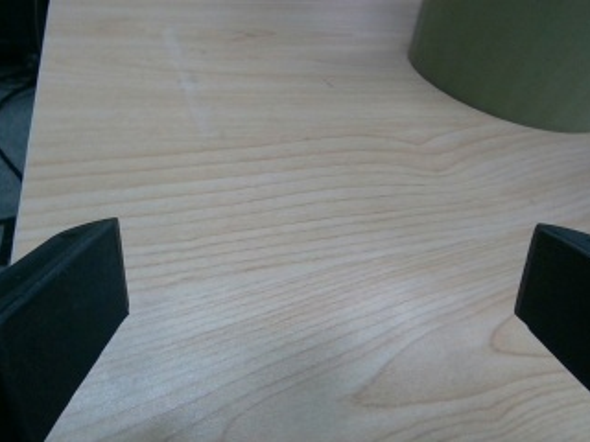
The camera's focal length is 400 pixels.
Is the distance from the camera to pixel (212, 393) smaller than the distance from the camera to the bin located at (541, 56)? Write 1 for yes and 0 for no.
1
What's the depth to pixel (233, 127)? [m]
0.217
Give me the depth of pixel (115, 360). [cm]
11.9
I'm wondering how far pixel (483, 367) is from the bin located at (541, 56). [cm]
20.2
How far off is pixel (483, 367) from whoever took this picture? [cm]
13.9
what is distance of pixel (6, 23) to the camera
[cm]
112.7
